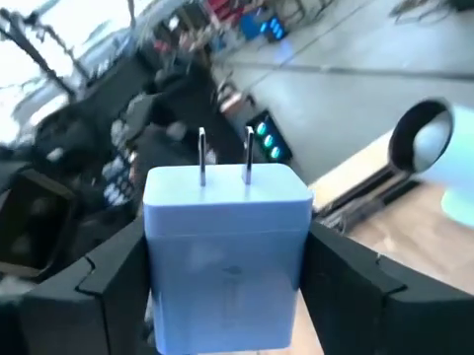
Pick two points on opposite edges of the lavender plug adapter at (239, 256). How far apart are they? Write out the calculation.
Physical size ≈ 4.1 cm
Endpoints: (150, 262), (302, 252)
Size in the image = √((302 − 150)² + (262 − 252)²) = 152 px
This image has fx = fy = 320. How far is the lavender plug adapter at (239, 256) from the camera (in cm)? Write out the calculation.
Depth = focal length × physical size / size in the image = 320 × 4.1 / 152 = 8.6 cm
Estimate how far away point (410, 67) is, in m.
2.667
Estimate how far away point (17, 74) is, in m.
4.020
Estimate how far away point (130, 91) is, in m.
0.332
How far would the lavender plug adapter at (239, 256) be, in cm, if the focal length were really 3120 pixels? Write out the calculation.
Depth = focal length × physical size / size in the image = 3120 × 4.1 / 152 = 84.2 cm
